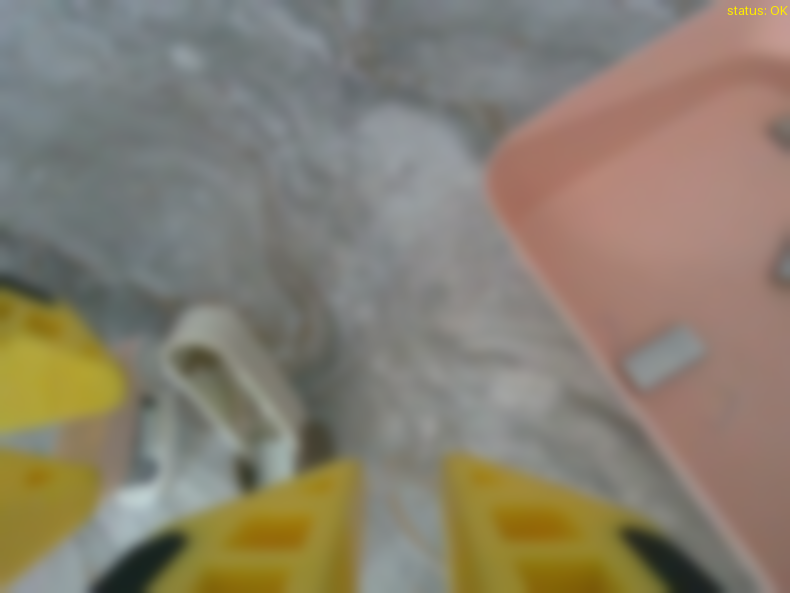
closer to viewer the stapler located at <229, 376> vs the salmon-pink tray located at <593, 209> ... The stapler
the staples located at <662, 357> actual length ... 25 millimeters
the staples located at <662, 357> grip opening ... 12 millimeters
